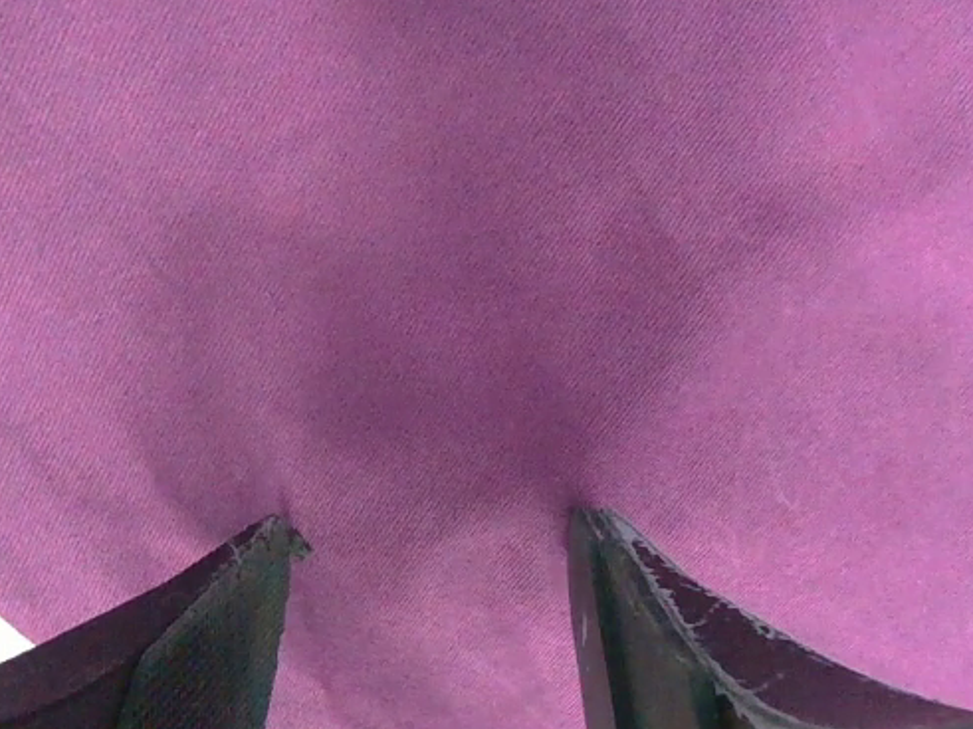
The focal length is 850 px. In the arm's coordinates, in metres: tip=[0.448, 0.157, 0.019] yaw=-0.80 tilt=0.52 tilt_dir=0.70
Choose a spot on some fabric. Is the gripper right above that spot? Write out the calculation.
Fabric: at (407, 220)
Where the gripper would land: (441, 501)
Offset right in the image: about -0.005 m
Offset up in the image: about 0.051 m
Image right, in the arm's axes = (cos(yaw), sin(yaw)) = (cos(-0.80), sin(-0.80)) = (0.697, -0.717)
Image up, in the arm's axes = (-sin(yaw), cos(yaw)) = (0.717, 0.697)
Move = offset right * image right + offset up * image up = -0.005 * (0.697, -0.717) + 0.051 * (0.717, 0.697) = (0.033, 0.039) m
Target = tip + move = (0.448, 0.157) + (0.033, 0.039) = (0.481, 0.196) m
Distance to move = sqrt(0.033^2 + 0.039^2) = 0.051 m
Lined up (within 0.02 m)? 0.051 >= 0.02, so no
